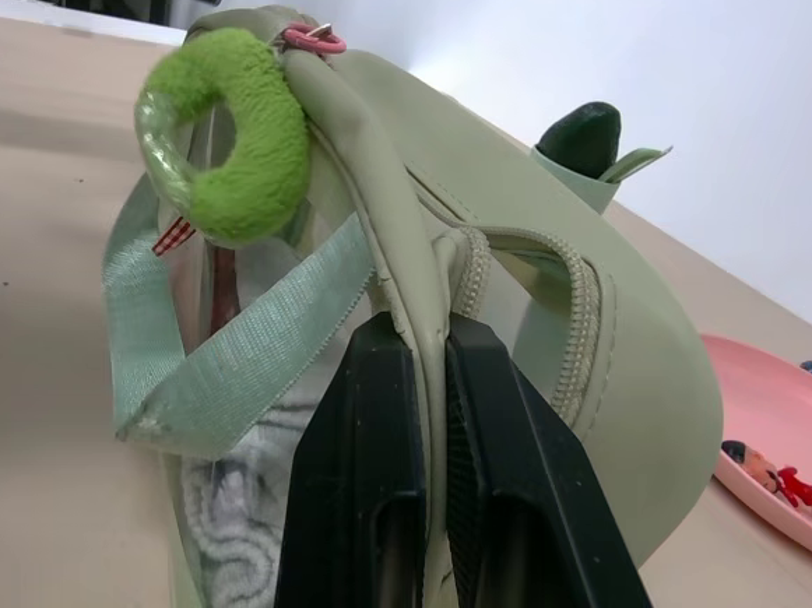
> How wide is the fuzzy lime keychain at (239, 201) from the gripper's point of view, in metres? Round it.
About 0.04 metres across.
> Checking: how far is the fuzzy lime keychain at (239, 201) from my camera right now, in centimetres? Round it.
About 12 centimetres.
